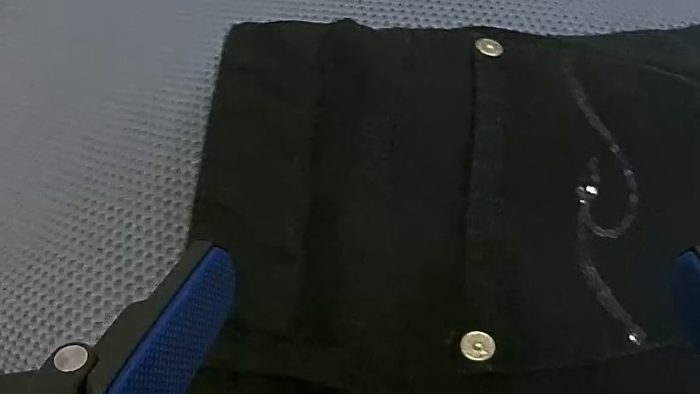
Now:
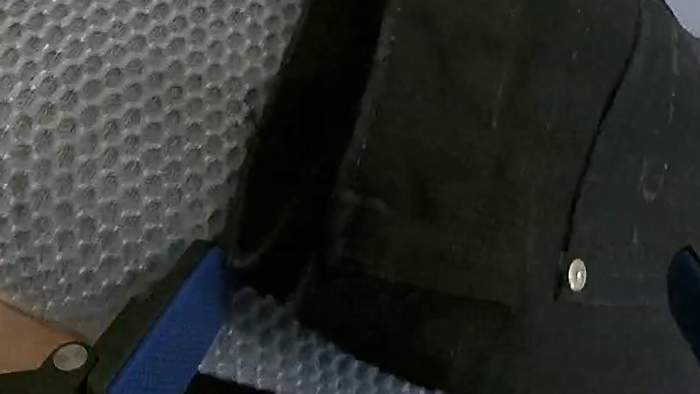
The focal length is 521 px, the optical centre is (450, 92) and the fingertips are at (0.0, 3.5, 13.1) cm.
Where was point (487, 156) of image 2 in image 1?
[298, 279]
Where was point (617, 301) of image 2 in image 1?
[581, 353]
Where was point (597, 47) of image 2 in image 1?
[415, 145]
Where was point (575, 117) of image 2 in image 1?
[417, 213]
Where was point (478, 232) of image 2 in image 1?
[287, 336]
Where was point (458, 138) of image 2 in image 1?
[265, 270]
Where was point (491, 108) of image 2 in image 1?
[291, 244]
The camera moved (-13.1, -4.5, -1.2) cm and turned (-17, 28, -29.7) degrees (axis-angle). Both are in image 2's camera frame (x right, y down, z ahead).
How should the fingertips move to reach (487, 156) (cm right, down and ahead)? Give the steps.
In image 1: (298, 279)
Lens distortion: significant, but it mostly cancels in the depth
Without the rotation = (298, 279) rotated by (17, -28, 29.7) degrees = (-96, -52)
Disparity in x = -96 - 487 = -583 px
Pixels from centre = -96 - 450 = -546 px
Depth = (focal length * move right - pixels from centre * move ahead) / disparity = (521 * (-13.1) - (-546) * (-1.2)) / (-583) = (-6825.1 - 655.2) / (-583) = -7480.3 / (-583) = 12.8 cm
Right of the camera = (x - centre x) * depth / focal length = (487 - 450) * 12.8 / 521 = 0.9 cm
Down from the camera = (y - centre y) * depth / focal length = (156 - 92) * 12.8 / 521 = 1.6 cm
From the fingertips = (right, down, depth) - fingertips = (0.9, 1.6, 12.8) - (0.0, 3.5, 13.1) = (0.9, -1.9, -0.3) cm
Would closing now pinch that exact spot? no
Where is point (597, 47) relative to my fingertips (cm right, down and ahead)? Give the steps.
In image 1: (415, 145)
Lens distortion: small
Without the rotation = (415, 145) rotated by (17, -28, 29.7) degrees = (151, -117)
Disparity in x = 151 - 597 = -446 px
Pixels from centre = 151 - 450 = -299 px
Depth = (focal length * move right - pixels from centre * move ahead) / disparity = (521 * (-13.1) - (-299) * (-1.2)) / (-446) = (-6825.1 - 358.8) / (-446) = -7183.9 / (-446) = 16.1 cm
Right of the camera: about 4.7 cm
Down from the camera: about -1.4 cm
From the fingertips = (right, down, depth) - fingertips = (4.7, -1.4, 16.1) - (0.0, 3.5, 13.1) = (4.7, -4.9, 3.0) cm
Would closing now pinch that exact spot? no
